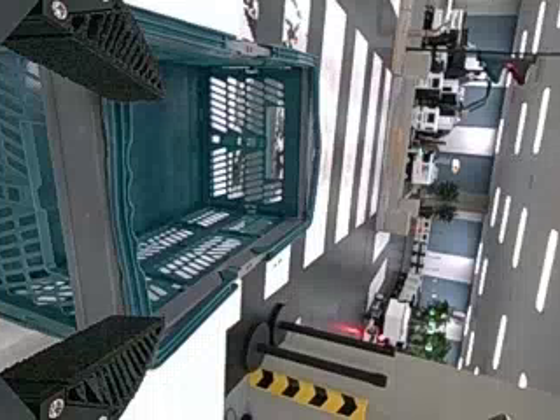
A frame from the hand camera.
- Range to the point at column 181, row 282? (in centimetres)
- 31.1 cm
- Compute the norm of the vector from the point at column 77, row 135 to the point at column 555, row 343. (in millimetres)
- 5980 mm
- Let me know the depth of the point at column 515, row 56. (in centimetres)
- 515.8 cm
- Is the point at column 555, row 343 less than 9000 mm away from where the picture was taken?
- yes
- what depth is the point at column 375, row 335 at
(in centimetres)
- 801.2 cm
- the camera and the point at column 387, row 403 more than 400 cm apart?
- no
